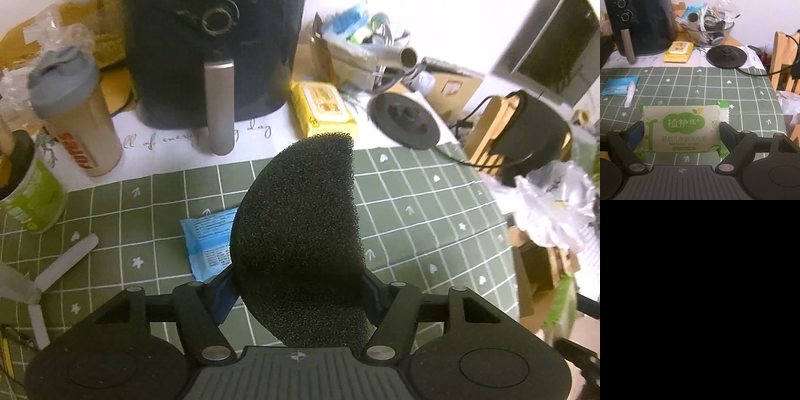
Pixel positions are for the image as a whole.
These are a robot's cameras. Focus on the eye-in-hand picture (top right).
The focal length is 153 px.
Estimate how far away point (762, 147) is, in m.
0.07
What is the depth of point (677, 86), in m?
0.46
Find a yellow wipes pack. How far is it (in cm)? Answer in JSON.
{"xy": [679, 51], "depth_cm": 54.2}
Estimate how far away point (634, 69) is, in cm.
55.8
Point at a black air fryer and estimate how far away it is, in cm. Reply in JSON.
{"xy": [642, 22], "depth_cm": 50.8}
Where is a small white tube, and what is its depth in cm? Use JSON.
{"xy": [629, 94], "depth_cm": 44.4}
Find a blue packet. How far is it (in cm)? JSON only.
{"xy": [620, 86], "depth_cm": 47.6}
